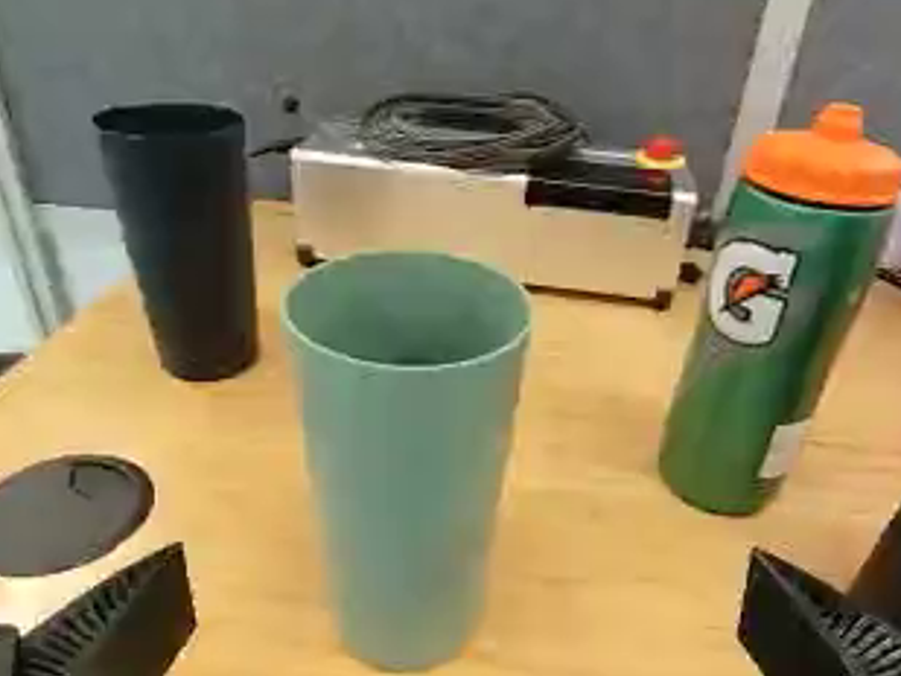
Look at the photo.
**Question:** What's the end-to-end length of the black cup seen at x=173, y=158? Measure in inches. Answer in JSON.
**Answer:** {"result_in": 7.0}

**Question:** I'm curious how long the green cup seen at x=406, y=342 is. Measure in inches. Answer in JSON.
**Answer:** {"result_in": 6.9}

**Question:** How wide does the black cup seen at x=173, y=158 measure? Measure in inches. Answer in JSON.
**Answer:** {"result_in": 2.9}

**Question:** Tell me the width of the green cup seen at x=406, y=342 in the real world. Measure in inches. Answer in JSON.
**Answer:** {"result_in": 2.7}

